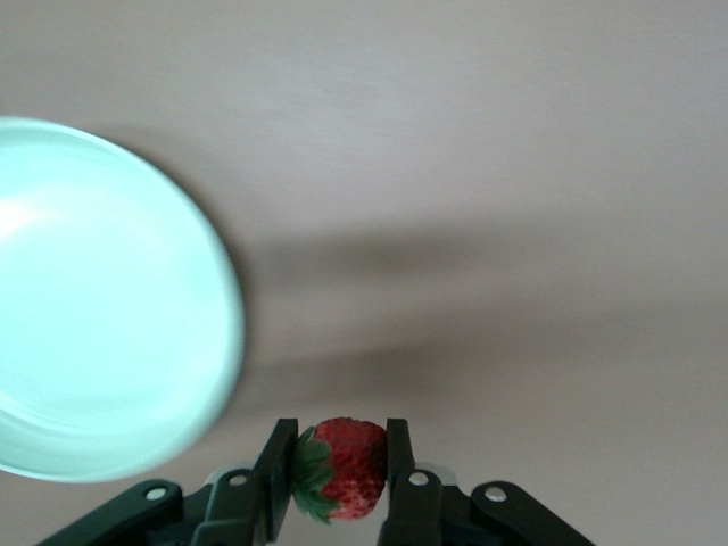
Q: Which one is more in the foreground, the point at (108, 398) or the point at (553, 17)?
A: the point at (553, 17)
